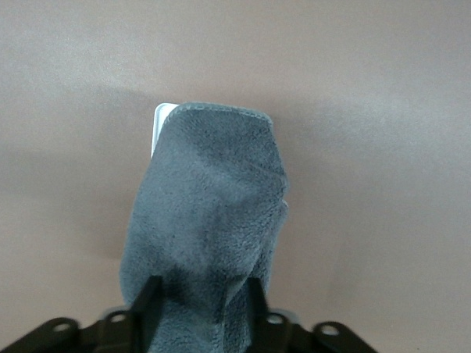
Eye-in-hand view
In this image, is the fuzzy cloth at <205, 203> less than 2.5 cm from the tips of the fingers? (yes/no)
No.
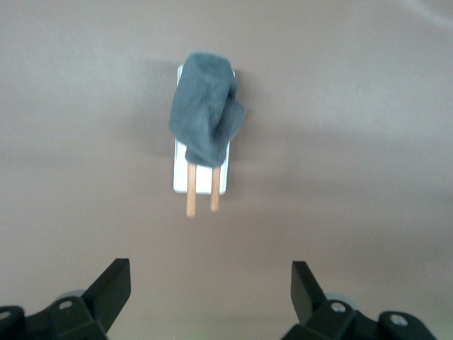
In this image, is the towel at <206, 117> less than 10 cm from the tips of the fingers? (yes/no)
No.
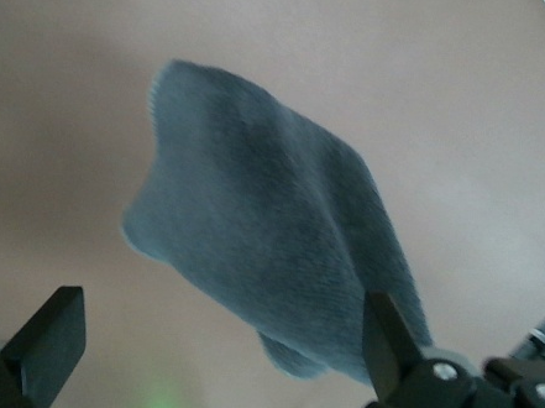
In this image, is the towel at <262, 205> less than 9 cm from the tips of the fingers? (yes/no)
Yes.
